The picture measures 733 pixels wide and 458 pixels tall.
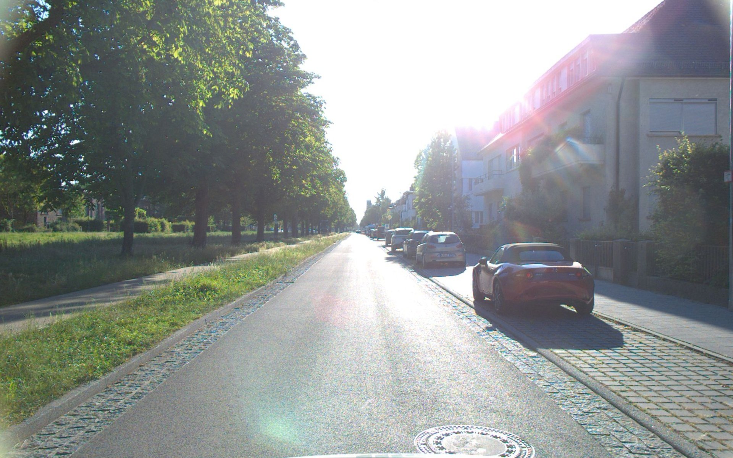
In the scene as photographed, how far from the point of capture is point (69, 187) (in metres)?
21.3

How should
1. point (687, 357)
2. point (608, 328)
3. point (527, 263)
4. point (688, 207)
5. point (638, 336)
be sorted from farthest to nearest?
1. point (688, 207)
2. point (527, 263)
3. point (608, 328)
4. point (638, 336)
5. point (687, 357)

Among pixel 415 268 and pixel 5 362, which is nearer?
pixel 5 362

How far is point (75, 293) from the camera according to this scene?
43.6 feet

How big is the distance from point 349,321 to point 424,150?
157ft

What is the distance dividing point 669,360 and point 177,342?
6.24 m

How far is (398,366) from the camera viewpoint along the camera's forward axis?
276 inches

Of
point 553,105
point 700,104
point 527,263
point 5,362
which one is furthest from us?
point 553,105

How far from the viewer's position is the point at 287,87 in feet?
94.3

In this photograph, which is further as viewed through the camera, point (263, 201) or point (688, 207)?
point (263, 201)

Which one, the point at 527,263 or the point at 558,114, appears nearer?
the point at 527,263

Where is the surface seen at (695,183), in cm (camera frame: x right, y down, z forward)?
(661, -83, 1261)

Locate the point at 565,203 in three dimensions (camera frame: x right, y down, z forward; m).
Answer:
(8.12, -0.87, 25.91)

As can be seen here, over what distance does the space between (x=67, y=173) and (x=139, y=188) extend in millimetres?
6544

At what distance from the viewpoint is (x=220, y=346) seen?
328 inches

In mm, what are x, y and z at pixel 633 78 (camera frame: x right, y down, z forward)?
(10352, -5571, 24468)

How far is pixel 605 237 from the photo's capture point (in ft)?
63.5

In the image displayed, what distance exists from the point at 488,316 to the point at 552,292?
121 cm

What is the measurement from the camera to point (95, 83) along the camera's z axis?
17.9m

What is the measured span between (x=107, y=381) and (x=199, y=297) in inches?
255

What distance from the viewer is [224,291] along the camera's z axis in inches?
533

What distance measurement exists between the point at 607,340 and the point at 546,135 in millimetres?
20454

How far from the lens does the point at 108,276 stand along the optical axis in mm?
15829
